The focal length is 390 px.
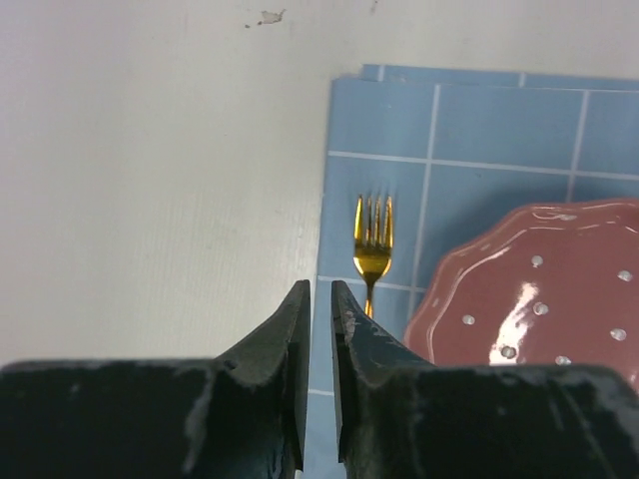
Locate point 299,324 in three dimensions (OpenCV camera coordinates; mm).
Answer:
(-7, 22, 101)

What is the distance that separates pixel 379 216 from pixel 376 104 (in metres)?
0.070

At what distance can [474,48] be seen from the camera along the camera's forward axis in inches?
9.07

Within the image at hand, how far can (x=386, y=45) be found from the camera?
0.240 metres

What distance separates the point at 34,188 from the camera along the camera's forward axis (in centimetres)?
30.5

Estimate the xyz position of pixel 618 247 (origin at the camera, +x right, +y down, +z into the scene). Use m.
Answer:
(0.165, 0.005, 0.216)

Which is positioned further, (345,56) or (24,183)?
(24,183)

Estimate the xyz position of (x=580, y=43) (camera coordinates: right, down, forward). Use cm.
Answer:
(14.5, -11.1, 21.9)

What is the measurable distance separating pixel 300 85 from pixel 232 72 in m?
0.049

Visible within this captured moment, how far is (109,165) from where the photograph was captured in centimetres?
28.9

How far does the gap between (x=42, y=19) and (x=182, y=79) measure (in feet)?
0.407

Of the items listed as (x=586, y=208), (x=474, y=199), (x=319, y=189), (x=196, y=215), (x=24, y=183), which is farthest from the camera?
(x=24, y=183)

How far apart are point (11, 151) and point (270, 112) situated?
0.714 ft

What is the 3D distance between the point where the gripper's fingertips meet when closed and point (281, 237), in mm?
123

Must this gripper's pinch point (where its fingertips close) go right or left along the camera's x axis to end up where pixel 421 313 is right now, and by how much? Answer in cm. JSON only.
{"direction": "right", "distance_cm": 6.0}

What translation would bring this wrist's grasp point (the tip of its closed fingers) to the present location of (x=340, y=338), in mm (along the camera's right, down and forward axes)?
(6, 5, -57)

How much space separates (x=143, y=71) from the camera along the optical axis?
275 mm

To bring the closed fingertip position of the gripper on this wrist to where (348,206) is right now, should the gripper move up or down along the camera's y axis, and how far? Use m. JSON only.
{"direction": "up", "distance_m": 0.040}

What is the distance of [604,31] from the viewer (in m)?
0.216

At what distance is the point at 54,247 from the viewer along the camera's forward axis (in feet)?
1.008

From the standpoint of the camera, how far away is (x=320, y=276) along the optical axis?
0.263 meters

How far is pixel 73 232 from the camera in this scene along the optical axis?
302 mm

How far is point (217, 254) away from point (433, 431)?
0.862 feet

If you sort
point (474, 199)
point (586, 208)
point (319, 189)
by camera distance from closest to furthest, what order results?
point (586, 208) → point (474, 199) → point (319, 189)

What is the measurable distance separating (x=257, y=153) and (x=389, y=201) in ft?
0.312

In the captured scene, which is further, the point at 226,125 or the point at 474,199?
the point at 226,125

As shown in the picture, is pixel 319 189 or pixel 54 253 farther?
pixel 54 253
